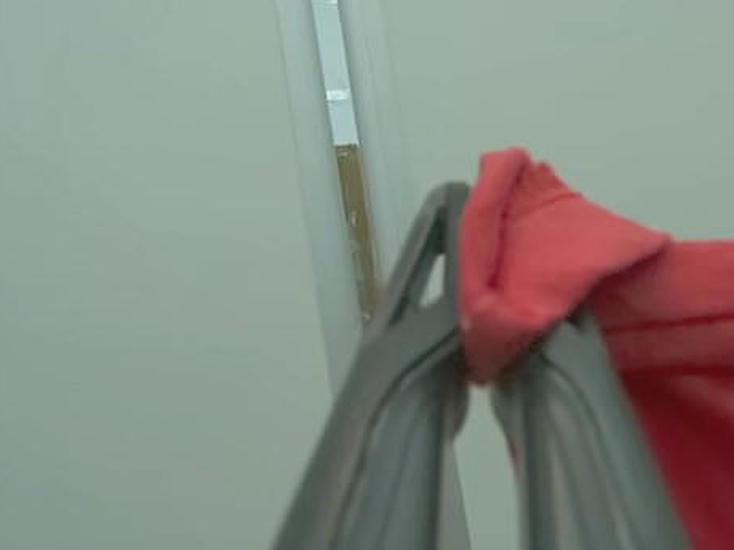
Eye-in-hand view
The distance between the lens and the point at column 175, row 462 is 60.8 cm.
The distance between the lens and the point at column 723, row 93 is 73.2 cm.
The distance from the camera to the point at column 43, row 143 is 62.3 cm.
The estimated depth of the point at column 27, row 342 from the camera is 60.3 cm.
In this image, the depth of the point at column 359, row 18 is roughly 67.6 cm.
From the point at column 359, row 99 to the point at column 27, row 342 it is 31.4 cm.
